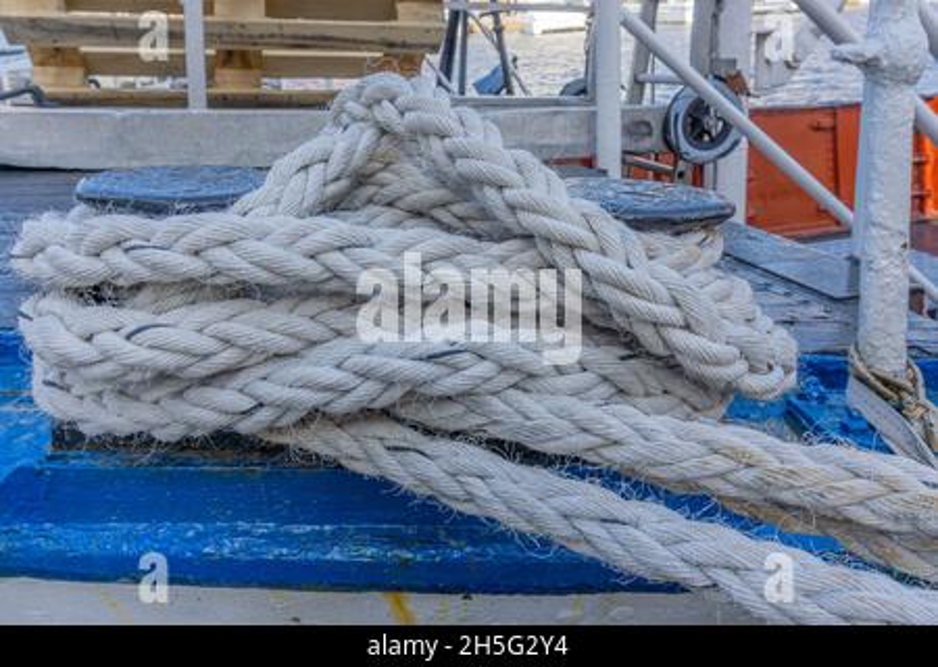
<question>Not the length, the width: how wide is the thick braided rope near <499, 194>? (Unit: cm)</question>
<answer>5.3 cm</answer>
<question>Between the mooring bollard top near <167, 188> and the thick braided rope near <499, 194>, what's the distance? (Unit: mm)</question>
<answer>Somewhere around 323 mm.</answer>
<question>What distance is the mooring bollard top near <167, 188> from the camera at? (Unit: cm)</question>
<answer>The camera is 146.8 cm from the mooring bollard top near <167, 188>.</answer>
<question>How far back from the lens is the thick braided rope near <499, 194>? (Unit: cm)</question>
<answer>Maybe 130.7 cm.</answer>
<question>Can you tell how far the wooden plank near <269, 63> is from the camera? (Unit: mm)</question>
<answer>Maybe 3836 mm.</answer>
